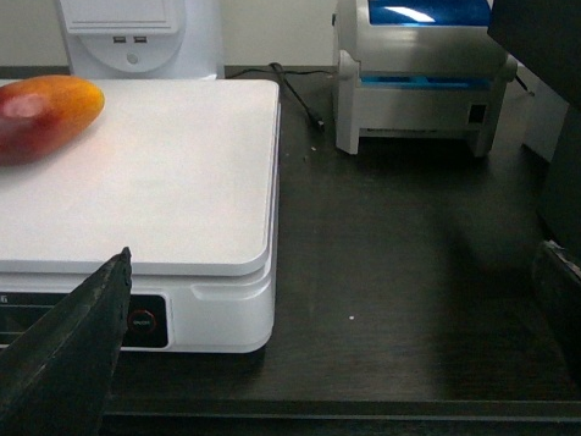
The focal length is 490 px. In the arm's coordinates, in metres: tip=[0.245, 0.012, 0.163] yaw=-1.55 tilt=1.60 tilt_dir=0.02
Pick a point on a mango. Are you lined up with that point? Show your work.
Mango: at (23, 120)
Going straight down, the gripper lands: below the picture
Offset right in the picture ≈ -0.196 m
Offset up in the picture ≈ 0.243 m
Picture right, in the arm's axes = (cos(yaw), sin(yaw)) = (cos(-1.55), sin(-1.55)) = (0.021, -1.000)
Picture up, in the arm's axes = (-sin(yaw), cos(yaw)) = (1.000, 0.021)
Move = offset right * picture right + offset up * picture up = -0.196 * (0.021, -1.000) + 0.243 * (1.000, 0.021) = (0.239, 0.201) m
Target = tip + move = (0.245, 0.012) + (0.239, 0.201) = (0.484, 0.213) m
Distance to move = sqrt(0.239^2 + 0.201^2) = 0.312 m
Lined up (within 0.02 m)? 0.312 >= 0.02, so no
